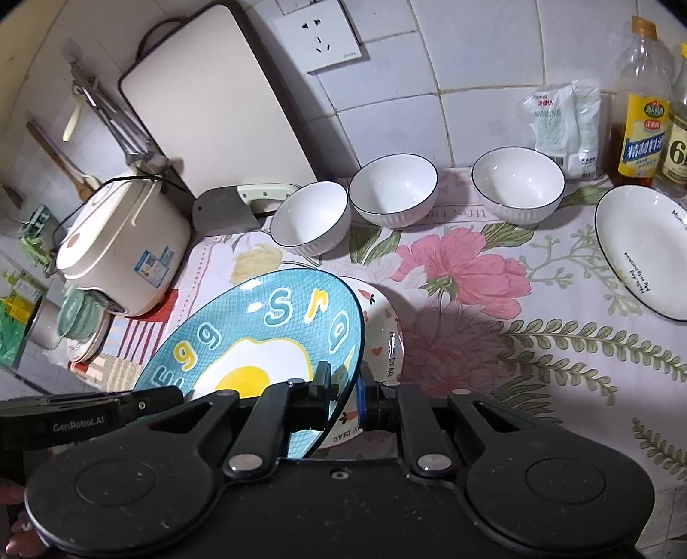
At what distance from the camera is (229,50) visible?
30.1cm

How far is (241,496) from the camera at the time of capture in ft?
0.157

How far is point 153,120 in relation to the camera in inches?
16.11

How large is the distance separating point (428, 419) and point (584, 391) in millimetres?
273

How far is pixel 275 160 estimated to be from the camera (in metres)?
0.444

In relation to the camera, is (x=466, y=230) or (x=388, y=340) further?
(x=466, y=230)

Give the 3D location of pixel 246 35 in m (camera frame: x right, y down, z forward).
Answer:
(-0.117, -0.331, 0.285)

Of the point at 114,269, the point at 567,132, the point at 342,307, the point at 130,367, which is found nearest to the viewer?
the point at 342,307

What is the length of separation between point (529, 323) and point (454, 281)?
100 millimetres

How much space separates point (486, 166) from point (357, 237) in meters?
0.203

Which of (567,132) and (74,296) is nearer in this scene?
(567,132)

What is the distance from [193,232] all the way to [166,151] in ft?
0.655

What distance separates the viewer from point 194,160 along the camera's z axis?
472 mm

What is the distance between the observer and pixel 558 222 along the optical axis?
0.329 meters

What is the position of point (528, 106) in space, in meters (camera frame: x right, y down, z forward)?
(0.232, -0.236, 0.289)

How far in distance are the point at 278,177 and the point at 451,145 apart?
269 mm

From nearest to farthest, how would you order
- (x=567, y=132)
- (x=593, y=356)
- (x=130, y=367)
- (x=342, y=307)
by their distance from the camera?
(x=342, y=307)
(x=593, y=356)
(x=567, y=132)
(x=130, y=367)

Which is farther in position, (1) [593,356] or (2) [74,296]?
(2) [74,296]

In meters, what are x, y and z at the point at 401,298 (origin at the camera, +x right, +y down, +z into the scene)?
(0.071, -0.001, 0.365)

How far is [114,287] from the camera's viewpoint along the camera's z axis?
1.524 feet

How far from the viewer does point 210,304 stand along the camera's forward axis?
24.2cm

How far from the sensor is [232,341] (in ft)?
0.759

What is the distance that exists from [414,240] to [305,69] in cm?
27.4
